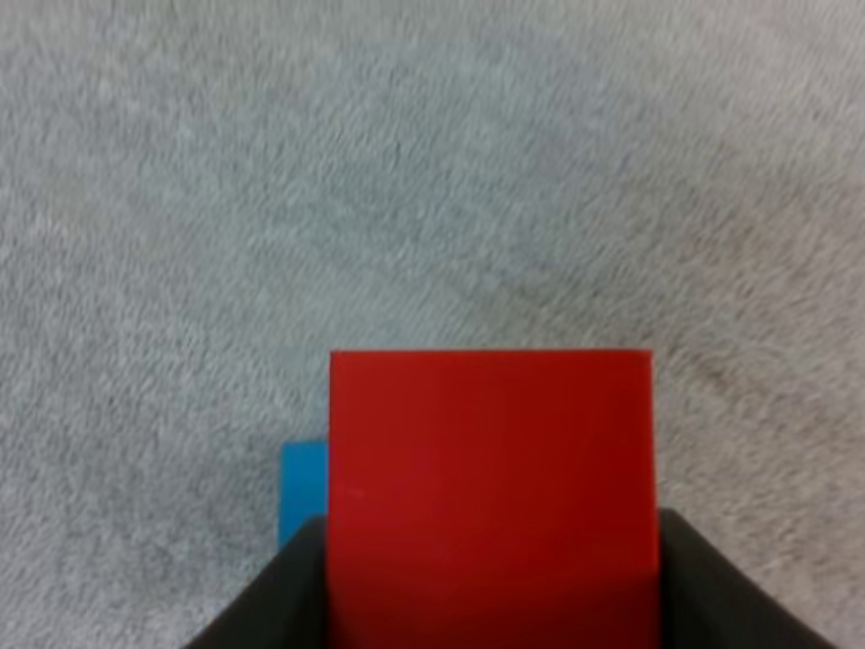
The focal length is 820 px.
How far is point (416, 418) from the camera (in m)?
0.10
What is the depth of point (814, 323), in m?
0.25
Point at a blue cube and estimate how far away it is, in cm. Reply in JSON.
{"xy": [304, 488], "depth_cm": 19.0}
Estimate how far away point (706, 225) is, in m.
0.26
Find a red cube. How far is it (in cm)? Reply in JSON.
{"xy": [493, 494], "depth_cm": 9.5}
